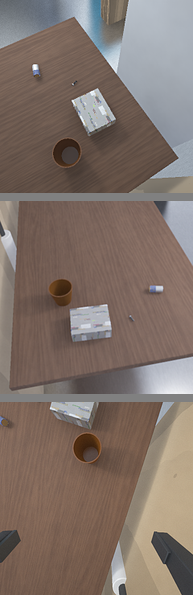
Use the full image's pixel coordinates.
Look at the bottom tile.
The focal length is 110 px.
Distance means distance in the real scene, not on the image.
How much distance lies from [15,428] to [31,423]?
7.0 centimetres

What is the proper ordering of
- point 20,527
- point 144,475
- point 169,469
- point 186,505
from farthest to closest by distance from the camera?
point 144,475
point 20,527
point 169,469
point 186,505

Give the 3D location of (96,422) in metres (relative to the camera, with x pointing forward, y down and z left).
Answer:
(0.396, -0.277, -0.002)

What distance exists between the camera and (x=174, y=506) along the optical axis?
0.866ft

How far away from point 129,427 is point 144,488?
0.905 feet

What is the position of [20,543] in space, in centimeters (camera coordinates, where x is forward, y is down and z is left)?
(48.5, 19.8, 33.0)

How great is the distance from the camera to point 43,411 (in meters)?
0.41

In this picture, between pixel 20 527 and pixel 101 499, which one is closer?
pixel 101 499

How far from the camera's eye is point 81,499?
0.43 metres

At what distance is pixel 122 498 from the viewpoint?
0.42 meters

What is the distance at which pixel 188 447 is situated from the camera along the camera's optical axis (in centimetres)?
27.3

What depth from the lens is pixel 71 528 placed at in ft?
1.48

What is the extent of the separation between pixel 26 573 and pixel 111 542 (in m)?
0.41

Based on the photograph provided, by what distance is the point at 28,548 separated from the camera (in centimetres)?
48.4

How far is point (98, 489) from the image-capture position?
42.2 cm

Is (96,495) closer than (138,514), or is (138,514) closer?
(96,495)

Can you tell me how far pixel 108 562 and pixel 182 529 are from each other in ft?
1.10
